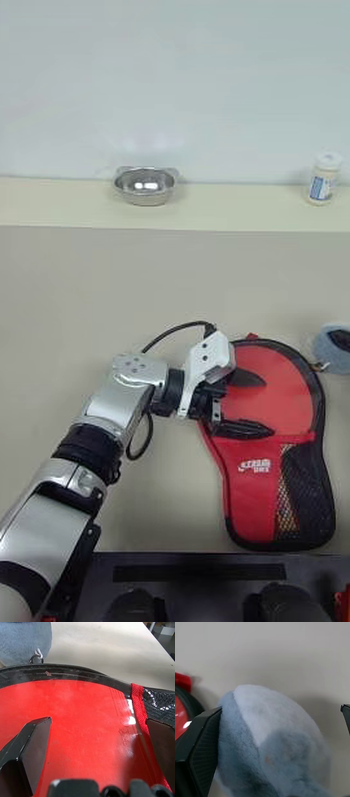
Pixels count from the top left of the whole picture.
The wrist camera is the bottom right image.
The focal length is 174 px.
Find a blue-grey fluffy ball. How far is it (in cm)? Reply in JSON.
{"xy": [269, 731], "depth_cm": 7.6}
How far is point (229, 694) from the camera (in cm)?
9.7
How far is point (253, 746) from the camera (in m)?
0.074
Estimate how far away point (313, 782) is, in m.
0.063
